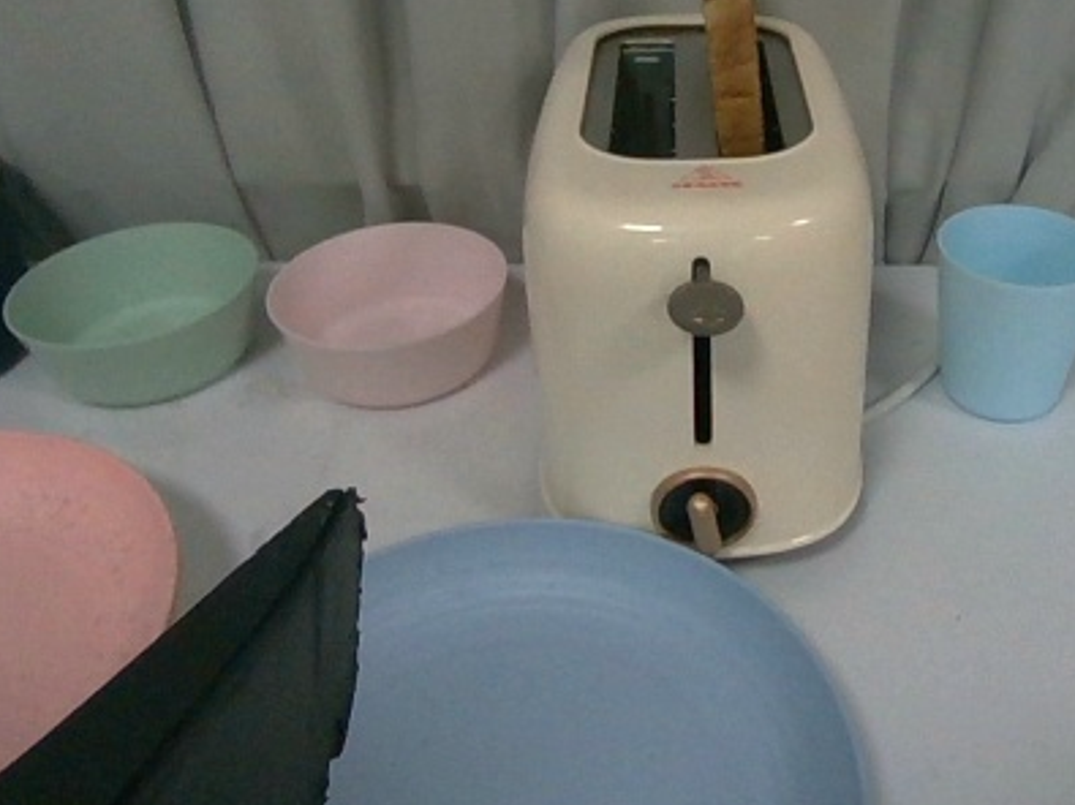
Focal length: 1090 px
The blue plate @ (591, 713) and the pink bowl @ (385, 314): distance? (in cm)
28.2
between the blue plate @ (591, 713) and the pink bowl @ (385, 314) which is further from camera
pink bowl
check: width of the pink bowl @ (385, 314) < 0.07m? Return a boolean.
False
